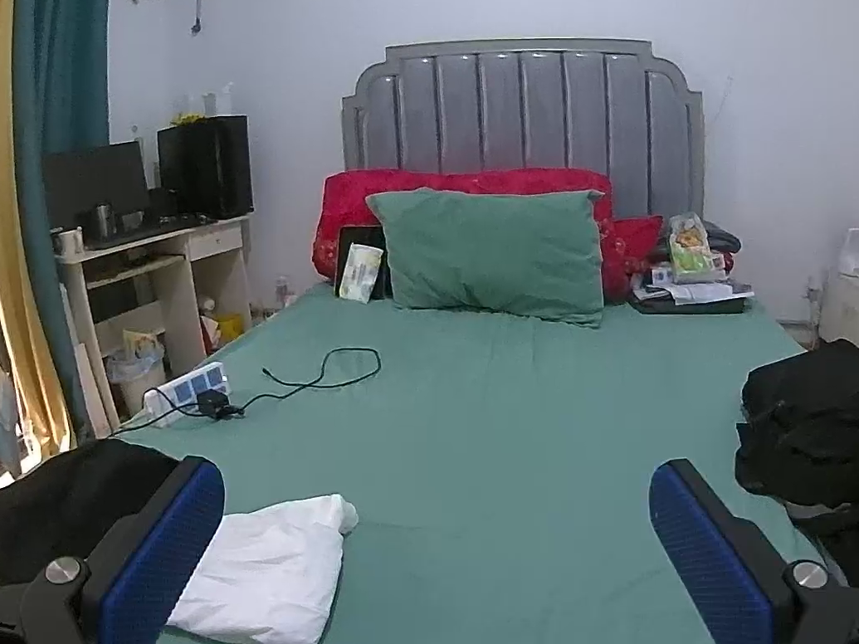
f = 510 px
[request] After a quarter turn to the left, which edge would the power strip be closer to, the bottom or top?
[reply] bottom
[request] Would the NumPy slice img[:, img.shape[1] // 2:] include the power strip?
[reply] no
